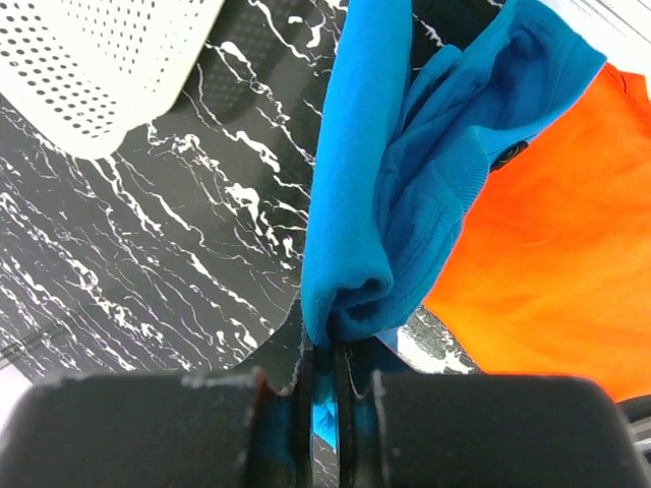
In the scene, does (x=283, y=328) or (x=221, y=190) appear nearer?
(x=283, y=328)

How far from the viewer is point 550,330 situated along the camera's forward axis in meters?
0.287

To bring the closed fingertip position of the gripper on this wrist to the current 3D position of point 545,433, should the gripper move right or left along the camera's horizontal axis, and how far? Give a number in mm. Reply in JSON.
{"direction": "right", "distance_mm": 19}

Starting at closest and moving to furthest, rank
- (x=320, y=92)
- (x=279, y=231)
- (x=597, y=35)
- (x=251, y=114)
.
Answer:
(x=597, y=35)
(x=320, y=92)
(x=251, y=114)
(x=279, y=231)

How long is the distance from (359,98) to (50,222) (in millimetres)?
609

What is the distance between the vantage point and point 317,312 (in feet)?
0.345

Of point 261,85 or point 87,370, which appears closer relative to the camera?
point 261,85

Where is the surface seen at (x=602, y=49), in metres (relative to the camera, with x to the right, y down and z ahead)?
(0.156, -0.114, 0.225)

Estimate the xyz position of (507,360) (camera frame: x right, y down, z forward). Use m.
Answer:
(0.143, 0.090, 0.318)

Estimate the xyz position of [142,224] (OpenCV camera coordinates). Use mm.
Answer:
(-227, -30, 483)

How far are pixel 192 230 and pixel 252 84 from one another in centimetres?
18.5

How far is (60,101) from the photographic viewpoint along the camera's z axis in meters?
0.364

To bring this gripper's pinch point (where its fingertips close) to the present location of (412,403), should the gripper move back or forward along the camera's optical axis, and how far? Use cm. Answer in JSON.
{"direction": "back", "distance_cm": 11.0}

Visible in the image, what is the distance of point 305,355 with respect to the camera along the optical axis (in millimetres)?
94

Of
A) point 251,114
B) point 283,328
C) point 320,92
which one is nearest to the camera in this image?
point 283,328

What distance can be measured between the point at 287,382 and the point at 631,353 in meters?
0.293

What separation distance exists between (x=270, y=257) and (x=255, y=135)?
12.4 centimetres

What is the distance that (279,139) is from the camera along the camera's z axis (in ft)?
1.144

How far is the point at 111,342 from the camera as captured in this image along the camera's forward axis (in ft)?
2.133

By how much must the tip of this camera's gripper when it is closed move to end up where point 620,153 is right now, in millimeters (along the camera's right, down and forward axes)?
(171, -75, 79)

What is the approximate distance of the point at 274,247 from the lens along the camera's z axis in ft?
1.328

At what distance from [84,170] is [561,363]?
54.7cm

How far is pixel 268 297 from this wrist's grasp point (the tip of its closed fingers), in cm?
30.0

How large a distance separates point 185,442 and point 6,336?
108.7 cm

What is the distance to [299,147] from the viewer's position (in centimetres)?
34.4

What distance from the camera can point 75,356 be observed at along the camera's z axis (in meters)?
0.738

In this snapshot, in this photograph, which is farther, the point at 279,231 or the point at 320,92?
the point at 279,231
